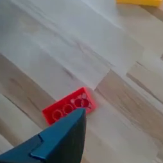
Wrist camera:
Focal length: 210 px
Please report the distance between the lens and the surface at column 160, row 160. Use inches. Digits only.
10.2
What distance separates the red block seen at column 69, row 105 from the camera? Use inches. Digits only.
10.8
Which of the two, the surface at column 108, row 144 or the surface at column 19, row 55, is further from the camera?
surface at column 19, row 55
